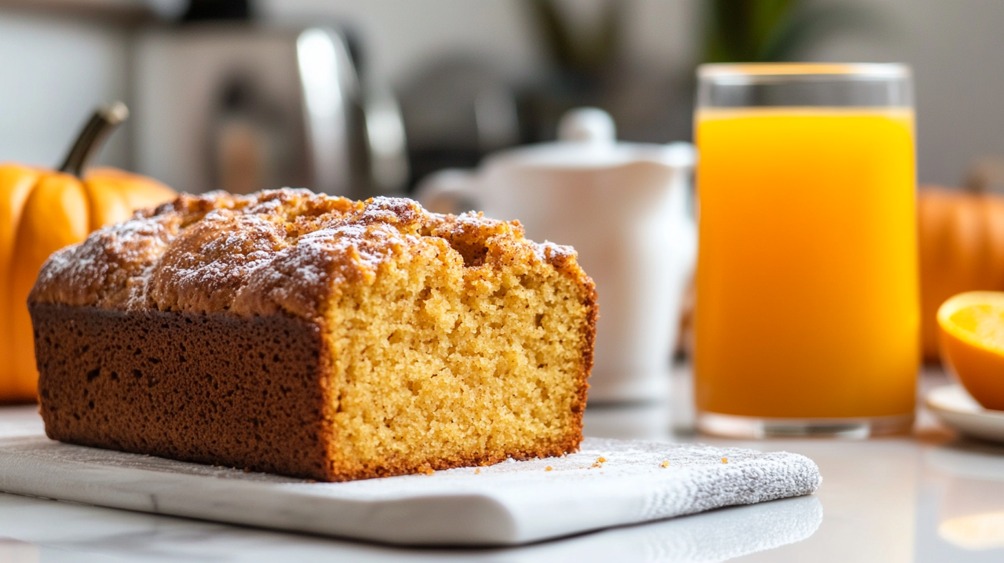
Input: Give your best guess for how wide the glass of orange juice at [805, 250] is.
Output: 3.4 inches
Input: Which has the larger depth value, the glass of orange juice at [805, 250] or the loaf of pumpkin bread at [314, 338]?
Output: The glass of orange juice
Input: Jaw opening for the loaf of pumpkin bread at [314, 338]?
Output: 3.7 inches
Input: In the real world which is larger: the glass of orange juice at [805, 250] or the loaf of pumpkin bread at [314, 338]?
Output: The loaf of pumpkin bread
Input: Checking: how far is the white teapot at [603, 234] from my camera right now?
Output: 30.8 inches
